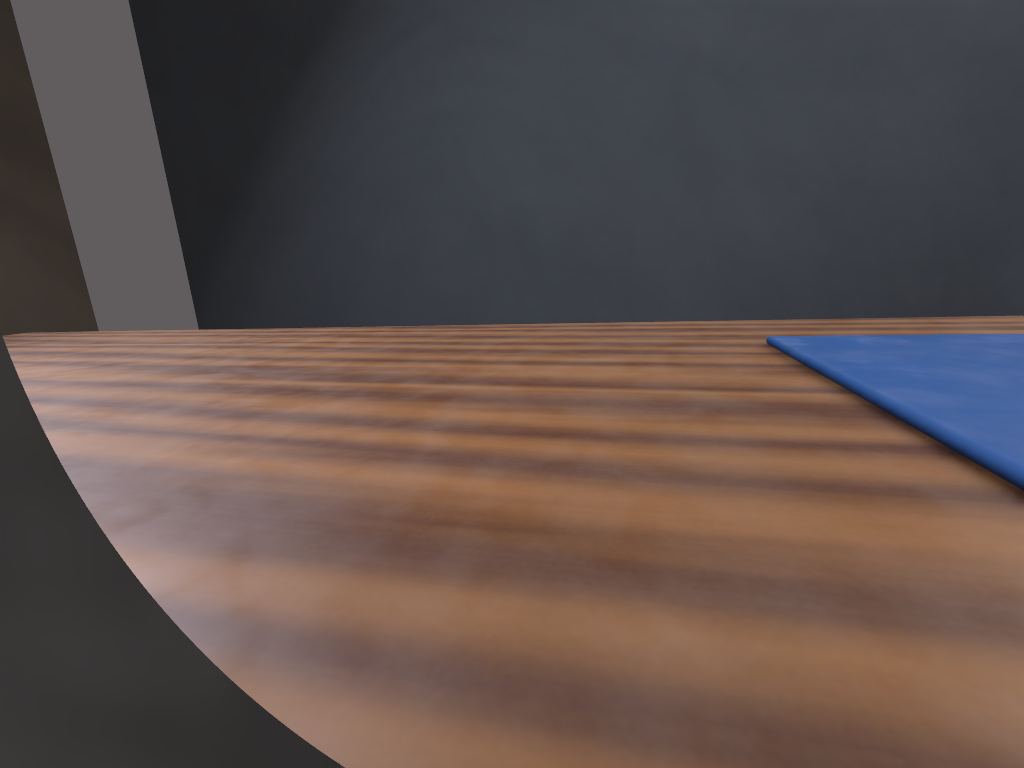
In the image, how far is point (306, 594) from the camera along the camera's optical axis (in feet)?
0.402

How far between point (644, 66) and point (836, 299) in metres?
1.069

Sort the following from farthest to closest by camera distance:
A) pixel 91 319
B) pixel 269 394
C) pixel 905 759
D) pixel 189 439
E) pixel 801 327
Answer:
pixel 91 319 → pixel 801 327 → pixel 269 394 → pixel 189 439 → pixel 905 759

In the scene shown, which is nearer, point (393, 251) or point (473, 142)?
point (473, 142)

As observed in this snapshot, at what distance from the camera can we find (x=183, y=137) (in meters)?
2.072

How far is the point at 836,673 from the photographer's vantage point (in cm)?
9.2

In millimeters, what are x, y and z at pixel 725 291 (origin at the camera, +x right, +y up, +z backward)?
(801, 347, -1735)

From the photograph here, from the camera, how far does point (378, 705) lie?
0.090 m

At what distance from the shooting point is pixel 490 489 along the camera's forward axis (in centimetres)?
17.5

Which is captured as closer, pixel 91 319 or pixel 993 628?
pixel 993 628

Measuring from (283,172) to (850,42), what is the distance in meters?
2.144

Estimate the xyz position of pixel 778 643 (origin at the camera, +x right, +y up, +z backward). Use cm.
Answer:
(5.8, -5.6, -10.0)

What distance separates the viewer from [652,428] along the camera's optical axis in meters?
0.231

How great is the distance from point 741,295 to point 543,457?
1.779 metres

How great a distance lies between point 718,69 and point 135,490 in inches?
77.31

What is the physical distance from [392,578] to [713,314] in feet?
6.070

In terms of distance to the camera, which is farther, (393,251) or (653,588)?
(393,251)

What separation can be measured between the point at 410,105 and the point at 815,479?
2063 mm

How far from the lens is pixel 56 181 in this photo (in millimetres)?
1626

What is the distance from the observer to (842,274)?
1.636 meters

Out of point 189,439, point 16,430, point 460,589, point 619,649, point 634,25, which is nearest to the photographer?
point 16,430

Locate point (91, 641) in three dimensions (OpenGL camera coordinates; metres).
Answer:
(-0.015, -0.009, -0.016)

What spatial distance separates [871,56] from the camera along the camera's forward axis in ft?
4.817
